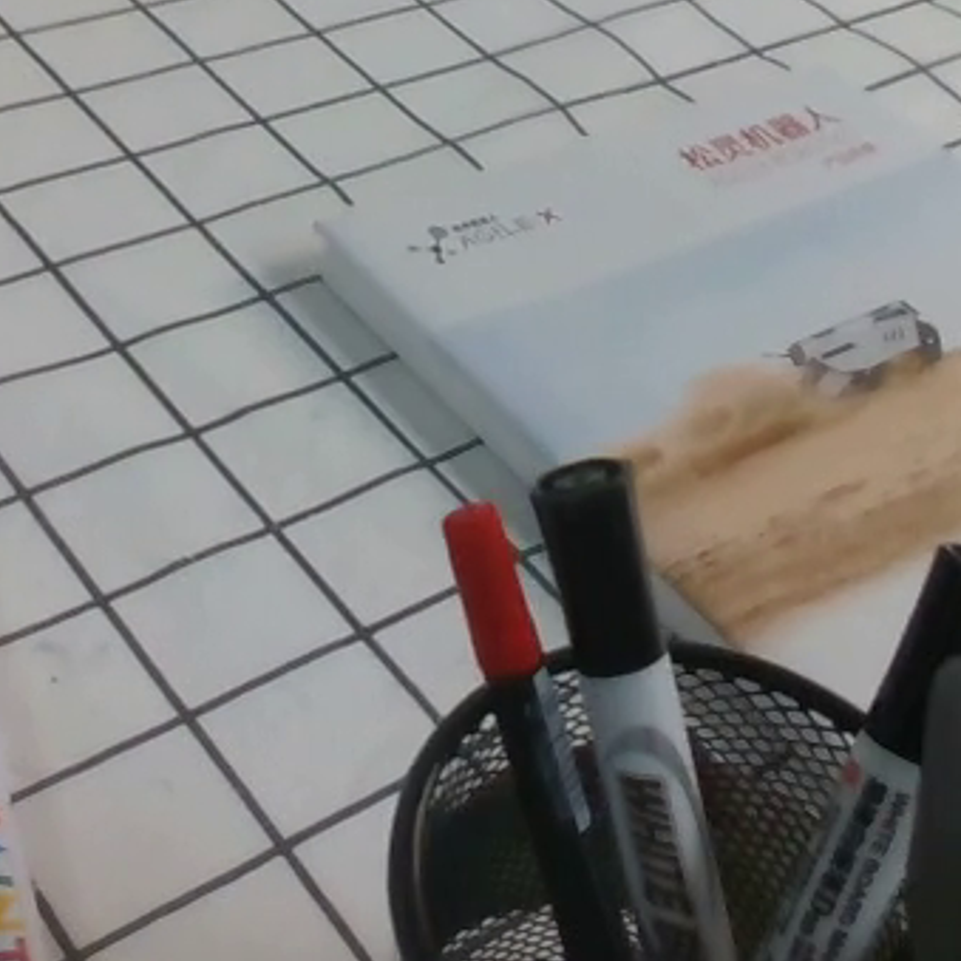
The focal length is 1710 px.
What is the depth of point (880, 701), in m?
0.254
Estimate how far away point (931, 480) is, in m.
0.442
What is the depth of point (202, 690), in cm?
38.3
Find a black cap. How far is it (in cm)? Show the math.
Location: (582, 500)
Opposite edges: (576, 464), (619, 675)
Apparent span = √((619 - 576)² + (675 - 464)²) = 215 px
Real span ≈ 3.3 cm
Depth = focal length × real span / apparent span = 1710 × 3.3 / 215 = 26.2 cm
